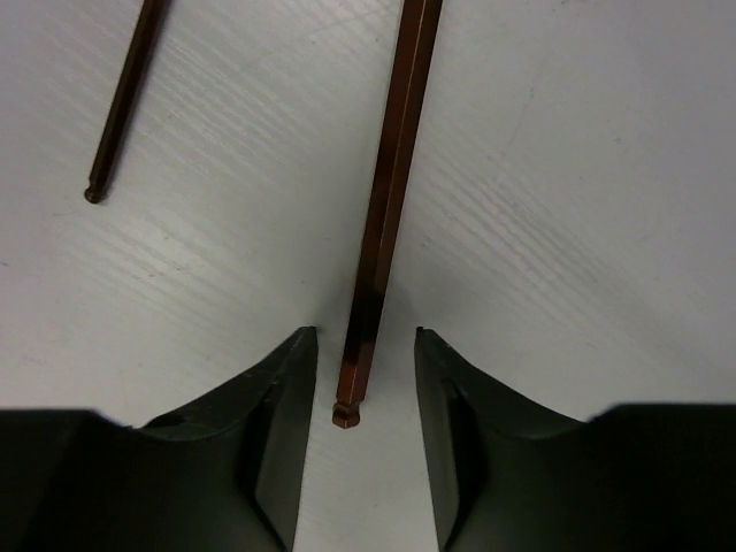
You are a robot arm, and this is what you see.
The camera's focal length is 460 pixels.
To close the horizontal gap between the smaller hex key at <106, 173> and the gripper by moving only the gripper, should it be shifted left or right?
left
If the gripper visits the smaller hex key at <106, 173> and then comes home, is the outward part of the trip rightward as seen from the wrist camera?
no
